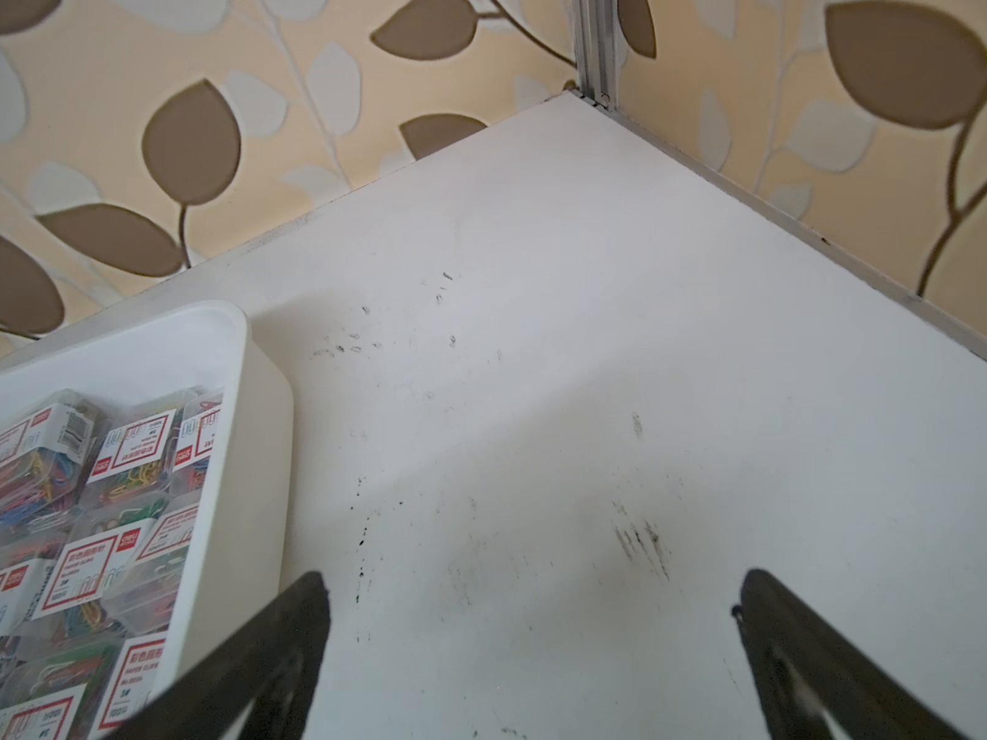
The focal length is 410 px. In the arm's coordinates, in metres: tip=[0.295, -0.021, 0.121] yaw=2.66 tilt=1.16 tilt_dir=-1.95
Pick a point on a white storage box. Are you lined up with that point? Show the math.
White storage box: at (189, 348)
Going straight down, the gripper lands at: (588, 660)
Gap right in the picture ≈ -0.257 m
Gap up in the picture ≈ 0.165 m
Picture right, in the arm's axes = (cos(yaw), sin(yaw)) = (cos(2.66), sin(2.66)) = (-0.886, 0.463)
Picture up, in the arm's axes = (-sin(yaw), cos(yaw)) = (-0.463, -0.886)
Move = gap right · picture right + gap up · picture up = -0.257 · (-0.886, 0.463) + 0.165 · (-0.463, -0.886) = (0.151, -0.265) m
New position = tip + move = (0.295, -0.021) + (0.151, -0.265) = (0.446, -0.286) m
Distance to move = √(0.151² + (-0.265)²) = 0.305 m
Lined up (within 0.02 m)? 0.305 ≥ 0.02, so no
